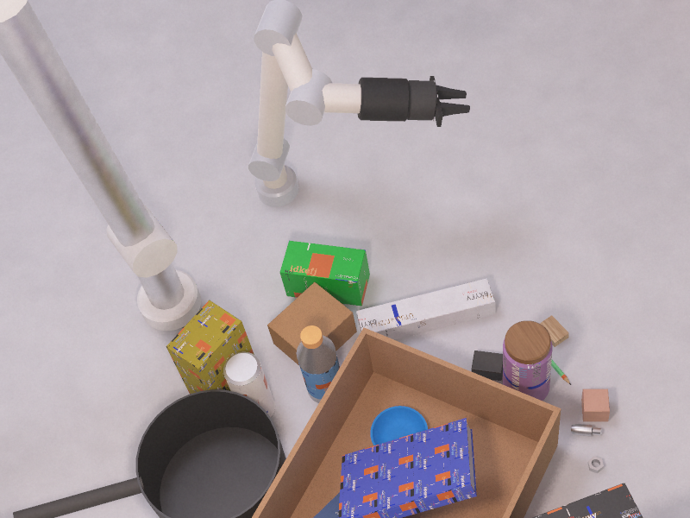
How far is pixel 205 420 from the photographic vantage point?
66.92 inches

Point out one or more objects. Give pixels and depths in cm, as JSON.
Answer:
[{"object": "pot", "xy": [194, 462], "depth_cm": 170.2}, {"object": "block", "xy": [555, 331], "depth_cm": 174.1}]

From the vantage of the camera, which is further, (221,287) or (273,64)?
(221,287)

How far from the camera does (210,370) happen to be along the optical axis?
1.621 m

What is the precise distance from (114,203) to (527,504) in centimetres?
69.5

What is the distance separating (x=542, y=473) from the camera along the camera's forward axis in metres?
1.620

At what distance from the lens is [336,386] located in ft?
5.315

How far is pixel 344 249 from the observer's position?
1794 mm

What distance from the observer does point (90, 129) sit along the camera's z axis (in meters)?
1.459

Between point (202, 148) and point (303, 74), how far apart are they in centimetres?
47.9

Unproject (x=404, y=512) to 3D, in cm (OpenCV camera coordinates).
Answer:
(7.7, 32.3, 148.6)

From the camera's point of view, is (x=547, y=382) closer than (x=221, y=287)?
Yes

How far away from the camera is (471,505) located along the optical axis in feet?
5.312

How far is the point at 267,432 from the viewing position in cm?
168.0

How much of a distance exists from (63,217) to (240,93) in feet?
1.264

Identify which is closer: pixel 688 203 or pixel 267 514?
pixel 267 514

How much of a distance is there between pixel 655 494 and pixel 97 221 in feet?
3.285

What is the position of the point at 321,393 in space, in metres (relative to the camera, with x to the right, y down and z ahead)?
(-0.035, 0.196, 1.704)
